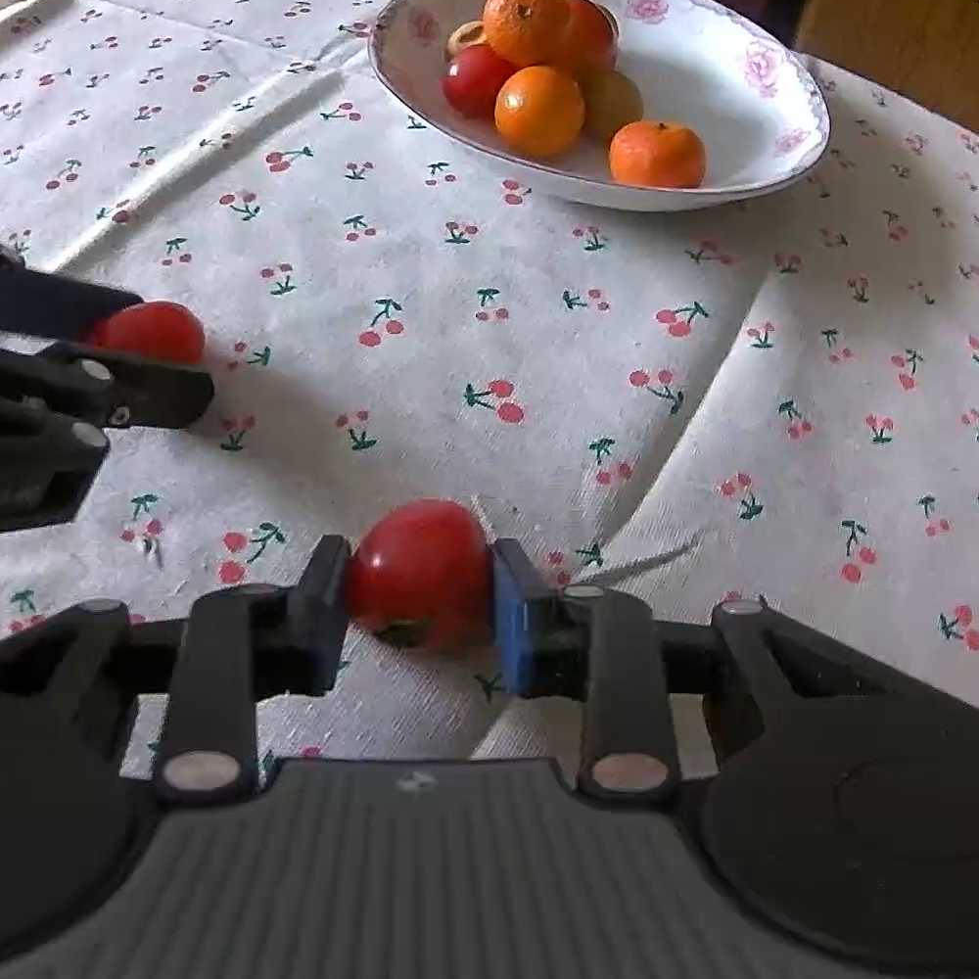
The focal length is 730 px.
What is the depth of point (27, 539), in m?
0.169
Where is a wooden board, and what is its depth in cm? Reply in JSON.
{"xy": [894, 18], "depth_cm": 28.2}
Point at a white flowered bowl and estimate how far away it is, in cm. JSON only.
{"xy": [709, 70], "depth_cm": 28.6}
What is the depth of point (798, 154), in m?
0.223
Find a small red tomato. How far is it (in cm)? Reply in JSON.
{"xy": [415, 579], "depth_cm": 12.8}
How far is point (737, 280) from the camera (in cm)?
22.4
